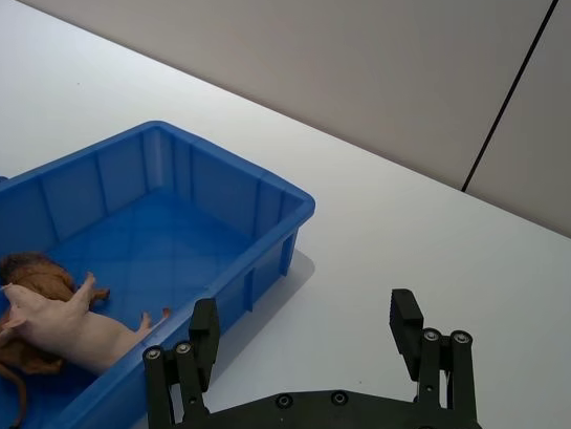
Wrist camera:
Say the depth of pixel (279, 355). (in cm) 29.1 centimetres
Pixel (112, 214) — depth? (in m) 0.369 metres
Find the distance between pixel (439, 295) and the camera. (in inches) 14.0 inches
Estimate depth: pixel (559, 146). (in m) 0.407 metres
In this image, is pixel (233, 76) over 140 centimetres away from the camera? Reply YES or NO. NO
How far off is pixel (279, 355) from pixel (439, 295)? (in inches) 6.1 inches
